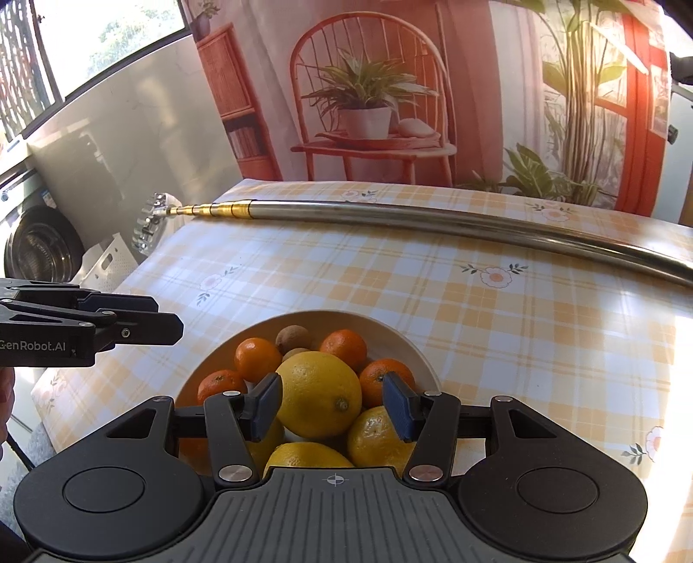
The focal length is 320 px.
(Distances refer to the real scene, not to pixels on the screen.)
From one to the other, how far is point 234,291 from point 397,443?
26.7 cm

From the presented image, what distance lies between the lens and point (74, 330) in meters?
0.14

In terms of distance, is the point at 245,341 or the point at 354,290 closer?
the point at 245,341

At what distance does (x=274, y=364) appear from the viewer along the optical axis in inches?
9.18

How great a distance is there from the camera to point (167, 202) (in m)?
0.65

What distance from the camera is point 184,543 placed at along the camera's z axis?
3.7cm

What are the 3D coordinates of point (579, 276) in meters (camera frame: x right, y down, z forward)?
(0.249, -0.027, 0.255)

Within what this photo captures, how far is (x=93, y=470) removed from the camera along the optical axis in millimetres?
47

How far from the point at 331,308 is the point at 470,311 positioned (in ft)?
0.42

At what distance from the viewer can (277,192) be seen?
1.812ft

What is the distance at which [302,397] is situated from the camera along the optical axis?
0.572 feet

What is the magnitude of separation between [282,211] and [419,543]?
0.45m

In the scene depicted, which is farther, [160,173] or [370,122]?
[160,173]

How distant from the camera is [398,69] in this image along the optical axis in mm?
573

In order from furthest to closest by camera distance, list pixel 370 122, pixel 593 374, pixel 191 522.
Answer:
pixel 370 122, pixel 593 374, pixel 191 522

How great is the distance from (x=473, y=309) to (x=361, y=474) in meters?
0.24

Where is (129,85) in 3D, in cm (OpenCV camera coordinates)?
(-81.0, -87.0, 88.5)

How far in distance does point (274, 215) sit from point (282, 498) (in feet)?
1.44

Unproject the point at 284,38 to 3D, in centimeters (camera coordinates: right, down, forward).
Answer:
(-11.9, -67.2, 61.4)

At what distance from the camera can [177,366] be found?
0.30 metres

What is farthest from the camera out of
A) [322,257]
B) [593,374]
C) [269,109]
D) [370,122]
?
[269,109]

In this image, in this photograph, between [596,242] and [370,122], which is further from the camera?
[370,122]

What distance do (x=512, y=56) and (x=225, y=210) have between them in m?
0.63
